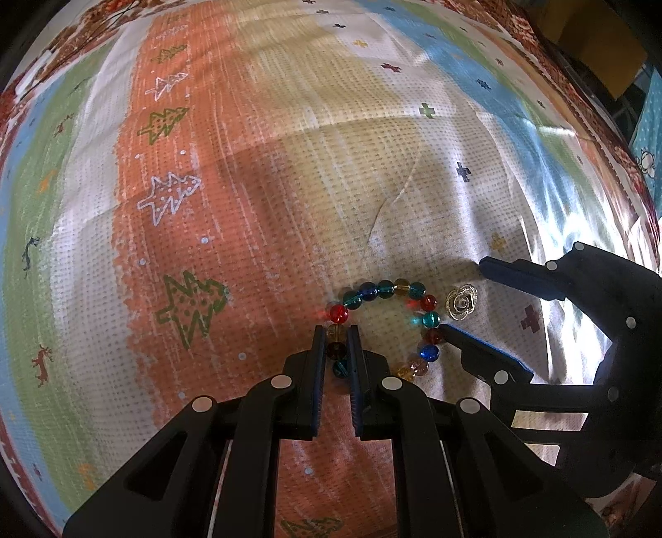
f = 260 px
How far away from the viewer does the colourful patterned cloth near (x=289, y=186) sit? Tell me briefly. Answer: Maybe 5.2 inches.
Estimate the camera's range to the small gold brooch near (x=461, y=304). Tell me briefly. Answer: About 5.3 inches.
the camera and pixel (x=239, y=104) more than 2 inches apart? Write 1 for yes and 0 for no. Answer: 1
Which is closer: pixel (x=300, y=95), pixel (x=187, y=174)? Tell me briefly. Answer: Pixel (x=187, y=174) is closest.
